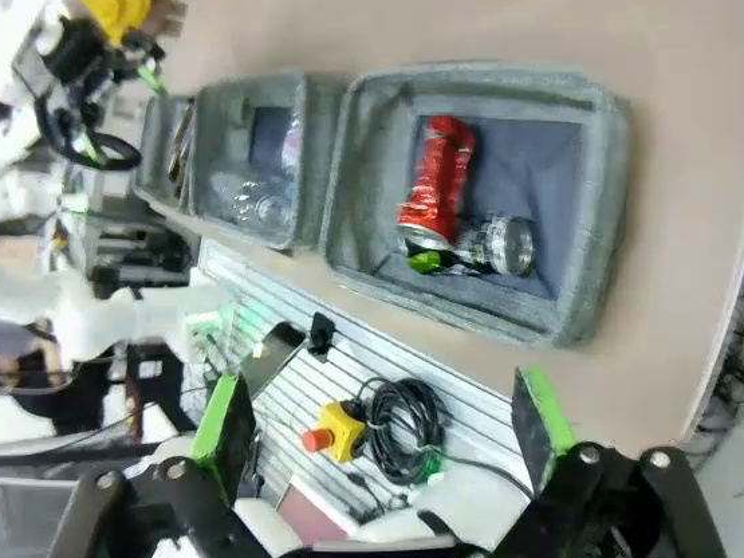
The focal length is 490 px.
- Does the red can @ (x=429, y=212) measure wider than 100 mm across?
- no
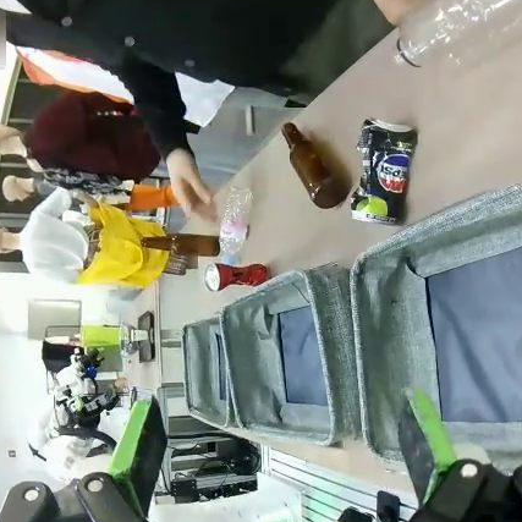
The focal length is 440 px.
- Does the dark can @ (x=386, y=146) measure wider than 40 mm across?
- yes
